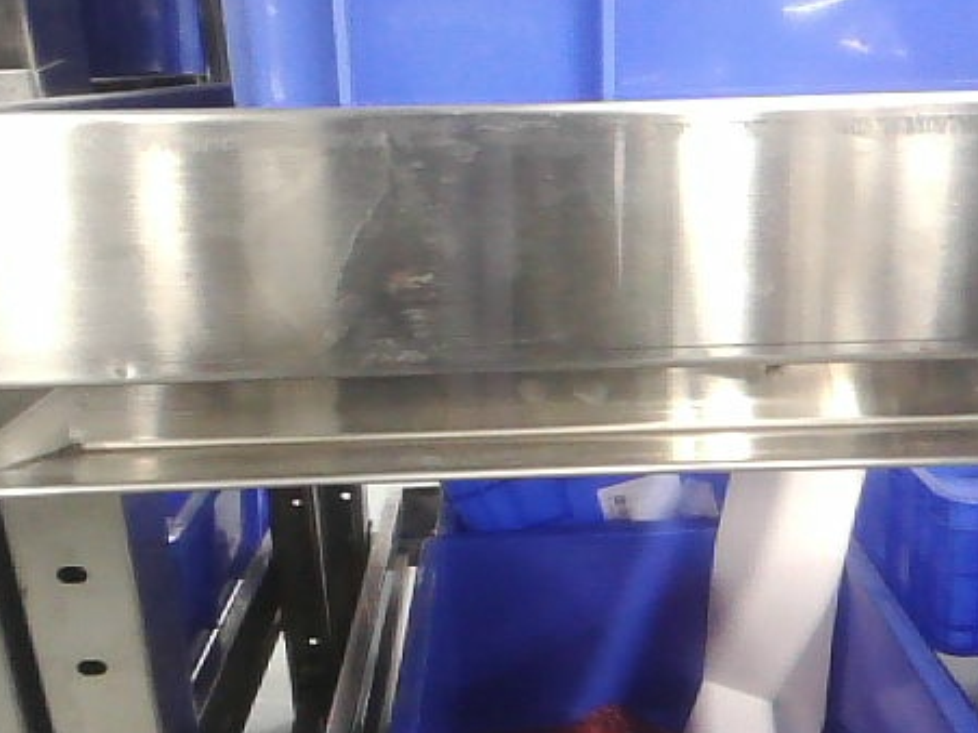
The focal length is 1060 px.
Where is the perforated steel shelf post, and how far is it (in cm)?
(27, 651), 46.0 cm
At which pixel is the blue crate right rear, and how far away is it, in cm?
(935, 530), 101.3 cm
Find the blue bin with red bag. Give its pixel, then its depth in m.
(500, 625), 0.907 m
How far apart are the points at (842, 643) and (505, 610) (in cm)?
27.6
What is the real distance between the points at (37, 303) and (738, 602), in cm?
71.1
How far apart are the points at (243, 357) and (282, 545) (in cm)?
101.4
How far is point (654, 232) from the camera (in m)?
0.27
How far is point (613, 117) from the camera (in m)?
0.27
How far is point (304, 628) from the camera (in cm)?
128.3
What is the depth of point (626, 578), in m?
0.90
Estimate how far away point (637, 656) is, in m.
0.91
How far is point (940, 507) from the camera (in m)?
1.00
